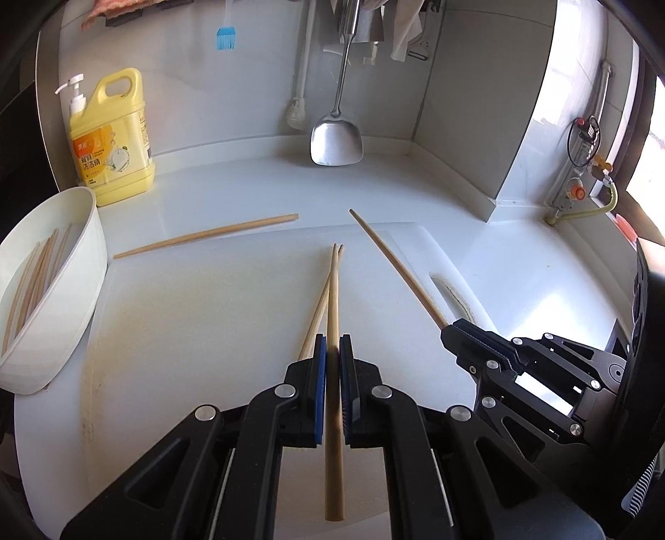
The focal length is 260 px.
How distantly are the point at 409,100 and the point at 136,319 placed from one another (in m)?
0.608

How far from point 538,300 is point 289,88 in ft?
1.735

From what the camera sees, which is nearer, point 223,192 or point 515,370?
point 515,370

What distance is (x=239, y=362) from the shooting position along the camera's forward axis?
0.170 m

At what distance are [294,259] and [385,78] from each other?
1.424 feet

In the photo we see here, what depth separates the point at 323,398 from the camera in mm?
80

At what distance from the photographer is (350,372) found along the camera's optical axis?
0.088 metres

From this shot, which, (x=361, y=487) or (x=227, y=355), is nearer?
(x=361, y=487)

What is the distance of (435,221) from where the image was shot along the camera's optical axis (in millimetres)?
354

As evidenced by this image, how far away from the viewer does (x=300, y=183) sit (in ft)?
1.213

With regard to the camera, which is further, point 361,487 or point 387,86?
point 387,86

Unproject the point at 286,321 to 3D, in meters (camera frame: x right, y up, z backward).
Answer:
(-0.037, -0.035, -0.200)

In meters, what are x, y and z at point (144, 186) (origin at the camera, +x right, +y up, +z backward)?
(-0.311, 0.150, -0.317)

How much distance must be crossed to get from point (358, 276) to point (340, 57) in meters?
0.408

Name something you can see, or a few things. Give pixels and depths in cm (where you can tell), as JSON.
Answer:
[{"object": "white oval bowl", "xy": [79, 291]}, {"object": "yellow detergent bottle", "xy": [112, 141]}, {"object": "wooden chopstick", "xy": [333, 299]}, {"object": "white cutting board", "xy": [208, 316], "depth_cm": 19.1}, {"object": "steel spatula", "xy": [338, 141], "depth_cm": 39.1}]

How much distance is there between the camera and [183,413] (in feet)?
0.448

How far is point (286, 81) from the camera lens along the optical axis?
34.7 centimetres

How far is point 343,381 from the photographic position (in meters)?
0.085
